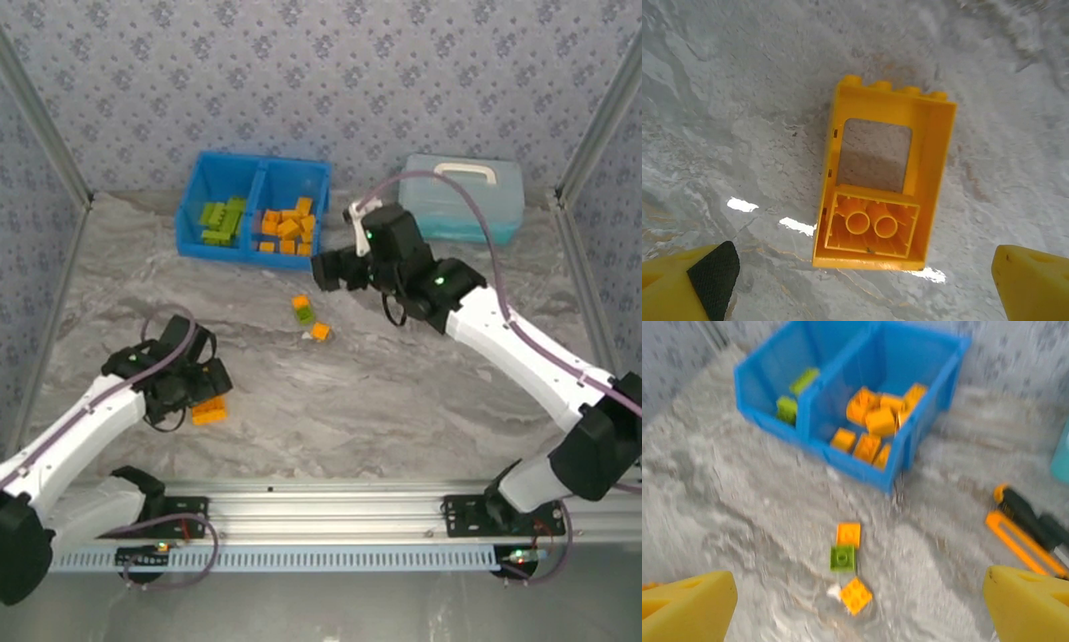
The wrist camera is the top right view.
[request] Along the approach direction, how far must the gripper still advance to reach the large orange block at pixel x=871, y=231?
Options: 3 cm | 5 cm
[reply] 5 cm
